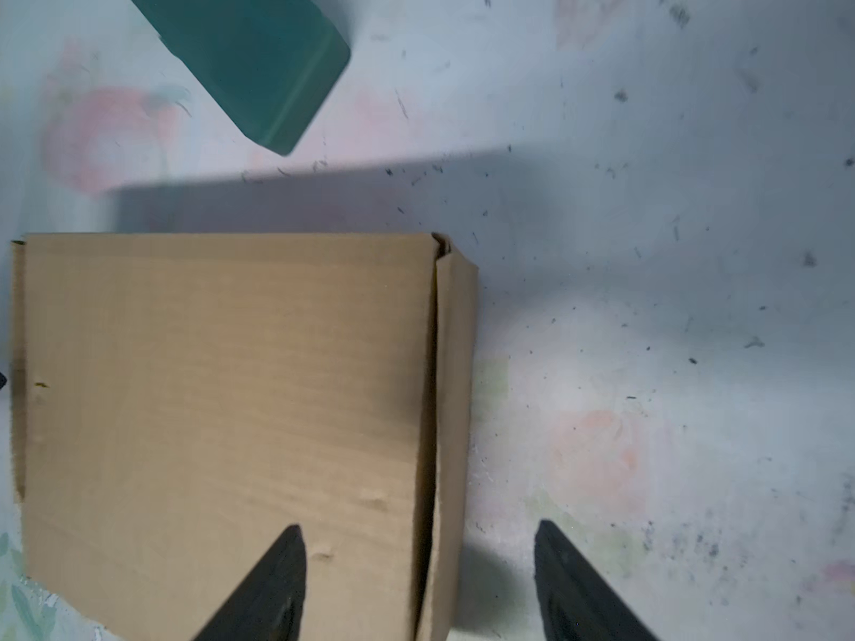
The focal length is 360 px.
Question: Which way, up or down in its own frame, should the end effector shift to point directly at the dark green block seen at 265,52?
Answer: It's up in the gripper's frame.

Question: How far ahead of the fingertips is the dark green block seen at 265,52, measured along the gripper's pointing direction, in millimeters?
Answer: About 167 millimeters.

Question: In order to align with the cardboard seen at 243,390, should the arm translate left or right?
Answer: The cardboard seen at 243,390? left.

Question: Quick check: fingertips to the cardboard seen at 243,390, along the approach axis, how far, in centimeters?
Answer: 7.0 centimeters or so.

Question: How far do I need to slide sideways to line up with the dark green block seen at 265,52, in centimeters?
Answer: Just about 7.4 centimeters left.

